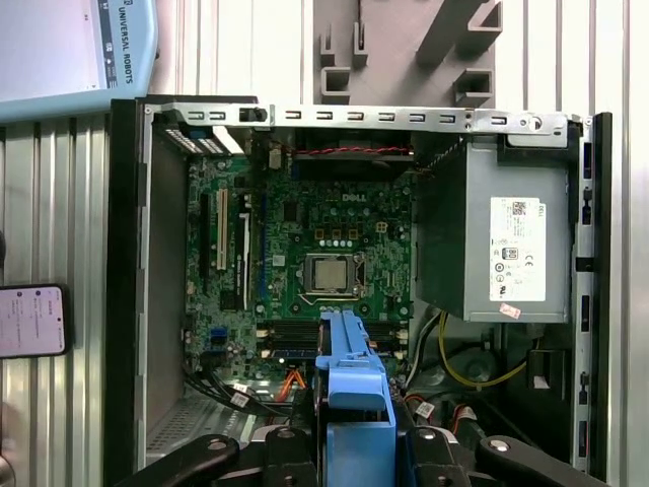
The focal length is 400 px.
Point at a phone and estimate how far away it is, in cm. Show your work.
Position in the image: (34, 324)
Opposite edges: (32, 285), (35, 356)
Size in pixels = sqrt((35 - 32)^2 + (356 - 285)^2) = 71 px
Physical size ≈ 7.8 cm
Depth = focal length * physical size / size in pixels = 400 * 7.8 / 71 = 43.9 cm
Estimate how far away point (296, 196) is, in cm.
43.8
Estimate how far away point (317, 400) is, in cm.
13.9
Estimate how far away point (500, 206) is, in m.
0.300
